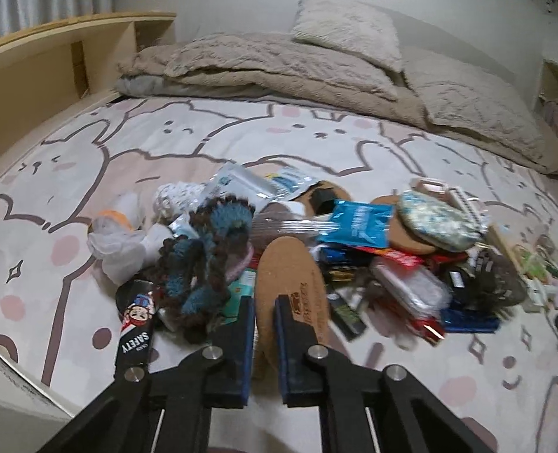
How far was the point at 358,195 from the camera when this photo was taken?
331 mm

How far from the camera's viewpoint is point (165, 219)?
0.801ft

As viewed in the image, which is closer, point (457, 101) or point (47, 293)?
point (47, 293)

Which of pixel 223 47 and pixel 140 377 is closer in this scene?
pixel 140 377

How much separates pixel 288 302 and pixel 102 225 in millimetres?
167

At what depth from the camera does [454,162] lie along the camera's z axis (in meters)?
0.471

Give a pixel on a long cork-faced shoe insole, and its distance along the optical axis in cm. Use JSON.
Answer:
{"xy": [292, 282], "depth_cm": 13.9}

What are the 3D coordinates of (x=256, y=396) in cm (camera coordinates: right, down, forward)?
(-1.4, 11.6, 14.5)

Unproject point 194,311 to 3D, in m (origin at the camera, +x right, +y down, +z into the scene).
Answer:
(-0.054, 0.054, 0.149)

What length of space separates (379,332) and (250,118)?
1.553 feet

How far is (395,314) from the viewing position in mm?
203

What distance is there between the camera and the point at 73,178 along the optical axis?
0.300m

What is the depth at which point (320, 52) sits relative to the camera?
0.631m

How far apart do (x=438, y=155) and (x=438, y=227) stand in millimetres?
364

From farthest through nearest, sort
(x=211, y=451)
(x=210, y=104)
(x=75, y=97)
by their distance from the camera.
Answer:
(x=75, y=97) > (x=210, y=104) > (x=211, y=451)

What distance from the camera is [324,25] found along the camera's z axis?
61.5cm

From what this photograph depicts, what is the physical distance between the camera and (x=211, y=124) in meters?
0.472

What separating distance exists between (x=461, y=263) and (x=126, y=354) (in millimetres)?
329
